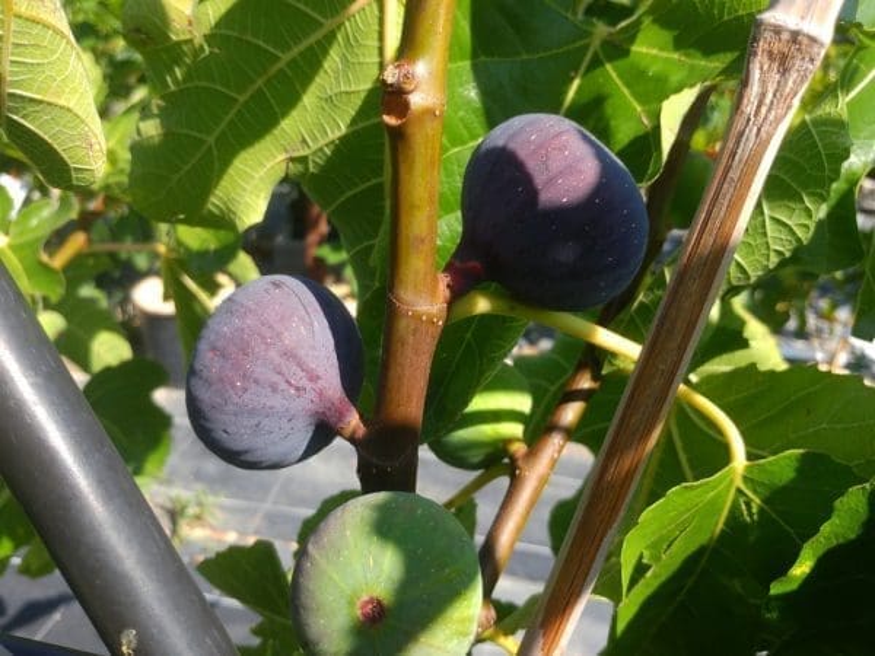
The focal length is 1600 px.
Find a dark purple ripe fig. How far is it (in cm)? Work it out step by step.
Location: (549, 216)
Edge pixels: (481, 143), (619, 292)
Size in the image = √((619 - 481)² + (292 - 143)²) = 203 px
Actual size ≈ 4.6 cm
Depth = focal length × actual size / size in the image = 1600 × 4.6 / 203 = 36.3 cm
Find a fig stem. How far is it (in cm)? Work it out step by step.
Location: (581, 375)
Edge pixels: (480, 624), (712, 86)
Size in the image = √((712 - 480)² + (624 - 86)²) = 586 px
Actual size ≈ 15.9 cm
Depth = focal length × actual size / size in the image = 1600 × 15.9 / 586 = 43.4 cm
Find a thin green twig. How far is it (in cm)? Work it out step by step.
Location: (603, 343)
Edge pixels: (468, 293), (743, 439)
Size in the image = √((743 - 468)² + (439 - 293)²) = 311 px
Actual size ≈ 7.5 cm
Depth = focal length × actual size / size in the image = 1600 × 7.5 / 311 = 38.6 cm
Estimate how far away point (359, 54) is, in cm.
42.1
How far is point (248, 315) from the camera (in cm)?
36.7
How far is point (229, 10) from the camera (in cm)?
42.7
